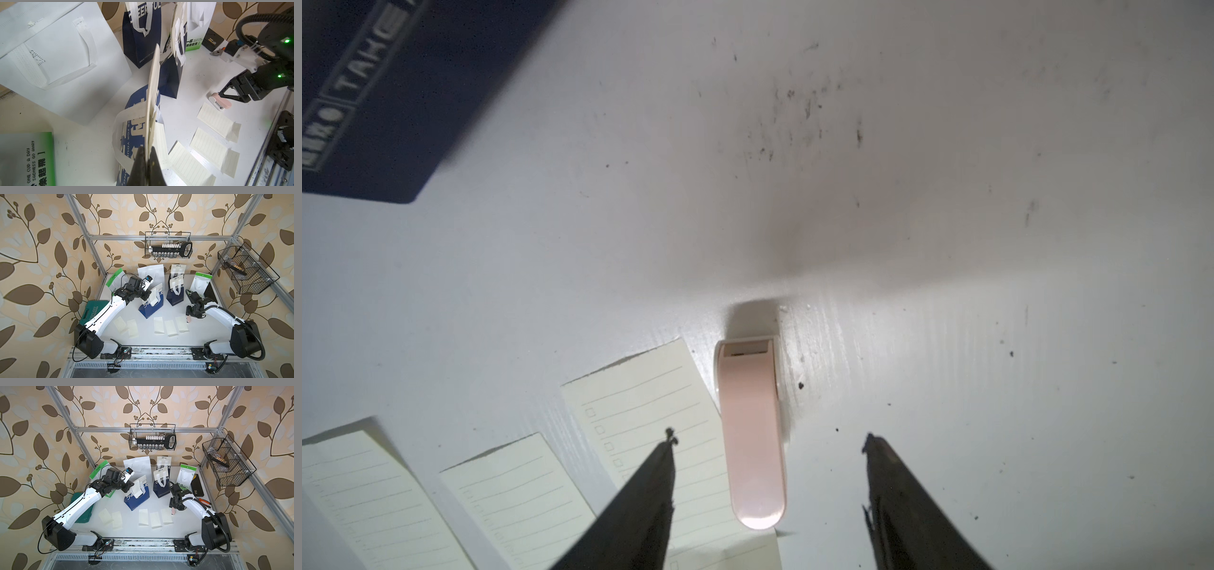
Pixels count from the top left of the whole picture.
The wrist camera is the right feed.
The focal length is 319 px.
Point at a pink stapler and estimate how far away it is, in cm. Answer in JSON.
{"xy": [752, 434], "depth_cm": 12.7}
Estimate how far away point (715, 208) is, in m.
0.139
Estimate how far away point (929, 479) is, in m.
0.169
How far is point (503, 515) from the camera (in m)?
0.182
